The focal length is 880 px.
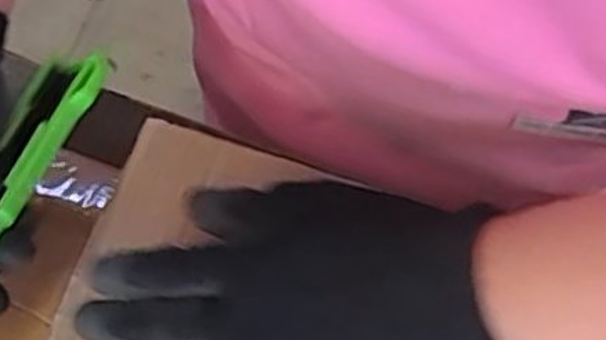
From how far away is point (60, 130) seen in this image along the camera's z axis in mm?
408

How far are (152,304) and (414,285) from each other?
3.95 inches

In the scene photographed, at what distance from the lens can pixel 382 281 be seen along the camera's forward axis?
31.9cm

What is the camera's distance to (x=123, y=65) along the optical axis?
133.7 cm

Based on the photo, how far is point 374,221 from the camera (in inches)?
12.95

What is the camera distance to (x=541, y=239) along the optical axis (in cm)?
31.5

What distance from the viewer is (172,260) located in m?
0.339

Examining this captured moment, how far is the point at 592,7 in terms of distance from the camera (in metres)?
0.229

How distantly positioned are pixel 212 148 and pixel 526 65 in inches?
8.67

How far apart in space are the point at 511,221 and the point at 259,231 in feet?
0.292

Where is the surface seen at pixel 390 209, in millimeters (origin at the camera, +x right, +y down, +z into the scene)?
(31, 14, 331)

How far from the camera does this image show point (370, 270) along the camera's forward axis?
0.322m

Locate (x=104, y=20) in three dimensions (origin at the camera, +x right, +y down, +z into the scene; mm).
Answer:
(-302, -229, 1317)

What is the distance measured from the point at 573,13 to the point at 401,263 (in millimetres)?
115

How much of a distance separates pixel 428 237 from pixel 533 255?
35 mm

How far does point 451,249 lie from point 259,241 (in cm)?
6.9

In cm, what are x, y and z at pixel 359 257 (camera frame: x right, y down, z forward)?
(1.9, 3.2, 32.4)

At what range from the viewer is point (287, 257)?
328 mm
